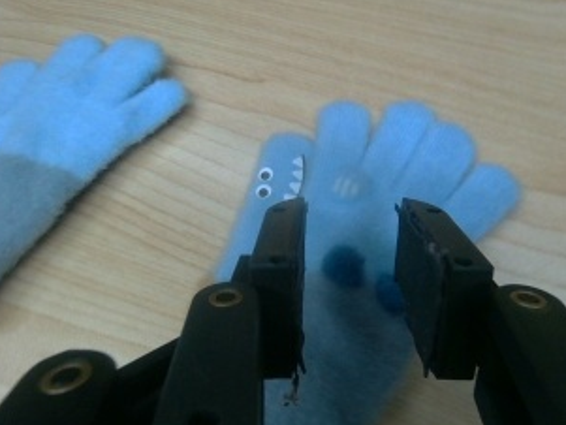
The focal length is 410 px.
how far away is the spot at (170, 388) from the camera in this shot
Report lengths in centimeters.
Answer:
around 5.3 cm
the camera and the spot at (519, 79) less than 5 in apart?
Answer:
no
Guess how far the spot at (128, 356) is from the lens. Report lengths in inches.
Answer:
around 5.3 in
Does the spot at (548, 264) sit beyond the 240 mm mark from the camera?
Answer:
no
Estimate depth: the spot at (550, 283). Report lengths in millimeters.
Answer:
around 127 mm
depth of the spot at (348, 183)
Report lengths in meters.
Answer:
around 0.146 m
